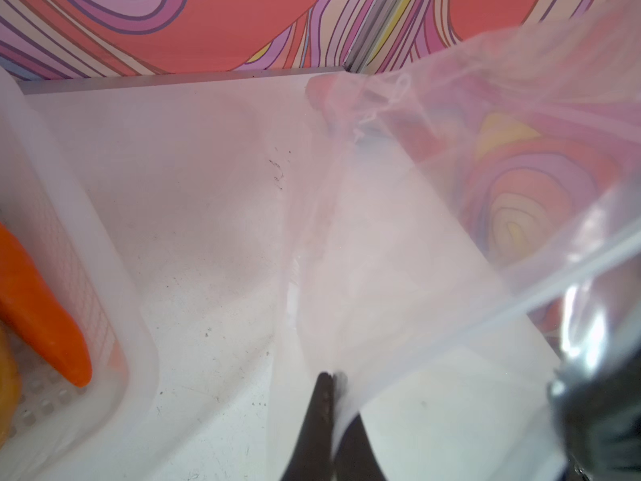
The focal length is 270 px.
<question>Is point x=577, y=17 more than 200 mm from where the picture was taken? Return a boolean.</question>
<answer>True</answer>
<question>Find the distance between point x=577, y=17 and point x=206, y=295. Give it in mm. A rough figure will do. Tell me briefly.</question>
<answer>Roughly 609 mm in a straight line.</answer>
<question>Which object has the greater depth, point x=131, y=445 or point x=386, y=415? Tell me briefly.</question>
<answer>Point x=386, y=415, I'd say.</answer>
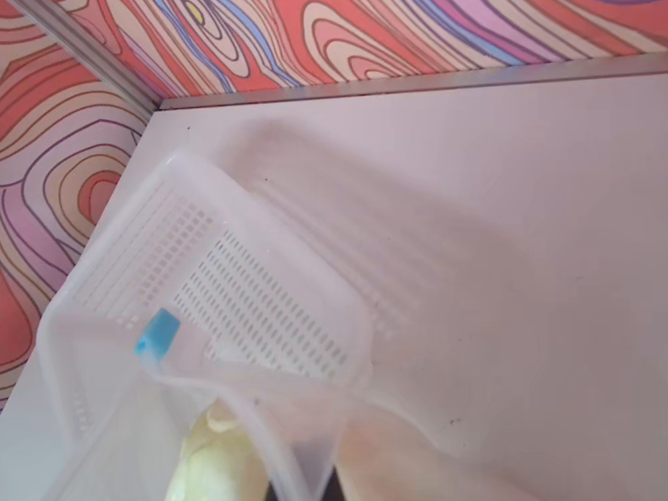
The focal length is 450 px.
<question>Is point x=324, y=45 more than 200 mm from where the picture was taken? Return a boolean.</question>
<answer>True</answer>
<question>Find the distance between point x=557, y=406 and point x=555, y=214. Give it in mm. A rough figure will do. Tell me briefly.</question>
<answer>Roughly 141 mm in a straight line.</answer>
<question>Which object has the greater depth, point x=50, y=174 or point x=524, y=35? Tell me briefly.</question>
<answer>Point x=50, y=174, I'd say.</answer>
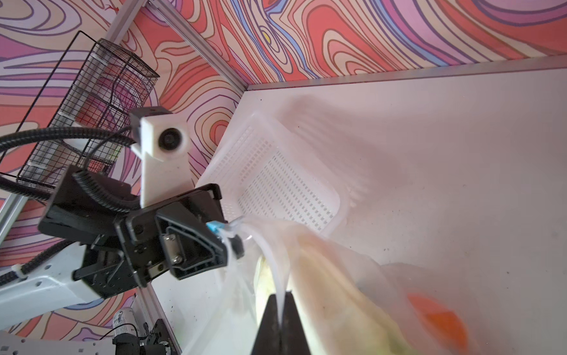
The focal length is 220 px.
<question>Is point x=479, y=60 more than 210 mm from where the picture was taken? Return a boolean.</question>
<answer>True</answer>
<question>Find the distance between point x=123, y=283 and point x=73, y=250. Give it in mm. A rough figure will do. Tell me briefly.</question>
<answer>Roughly 68 mm in a straight line.</answer>
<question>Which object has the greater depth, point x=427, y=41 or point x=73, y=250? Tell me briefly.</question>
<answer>Point x=427, y=41, I'd say.</answer>
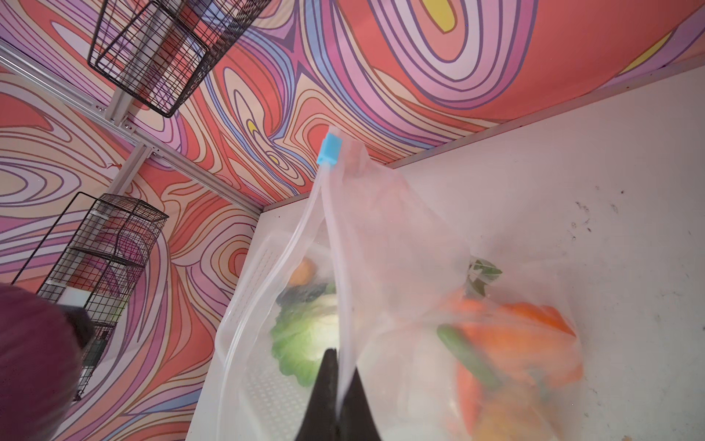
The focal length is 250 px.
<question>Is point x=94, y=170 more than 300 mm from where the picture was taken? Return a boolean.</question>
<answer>True</answer>
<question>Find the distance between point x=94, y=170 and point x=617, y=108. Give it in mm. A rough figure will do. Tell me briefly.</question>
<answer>Roughly 1032 mm in a straight line.</answer>
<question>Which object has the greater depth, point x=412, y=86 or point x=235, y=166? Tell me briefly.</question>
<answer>Point x=235, y=166, I'd say.</answer>
